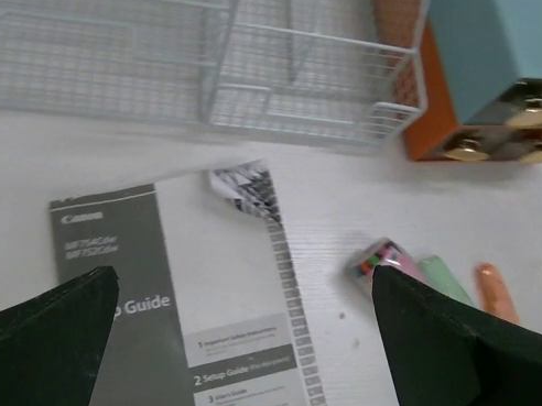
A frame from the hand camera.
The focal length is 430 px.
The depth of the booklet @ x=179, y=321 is 34 cm.
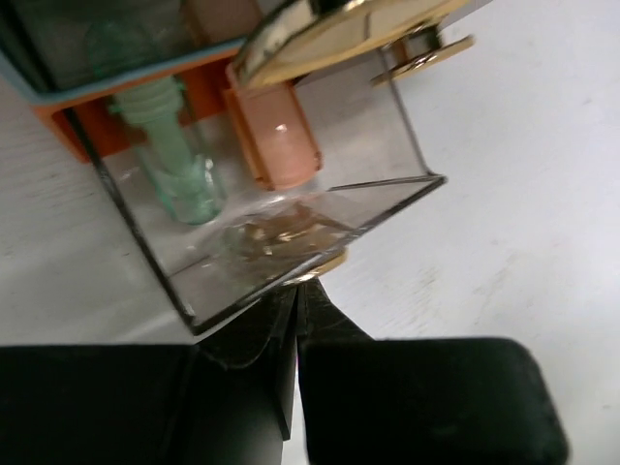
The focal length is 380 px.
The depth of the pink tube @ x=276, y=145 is 14 cm.
